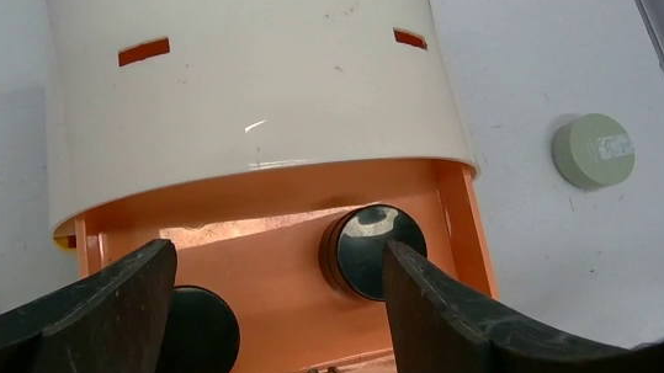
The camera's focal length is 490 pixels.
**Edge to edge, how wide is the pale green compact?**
Around 0.081 m, I'd say.

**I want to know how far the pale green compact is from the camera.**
0.481 m.

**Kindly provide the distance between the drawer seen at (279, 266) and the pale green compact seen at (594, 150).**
Around 0.405 m, point to point.

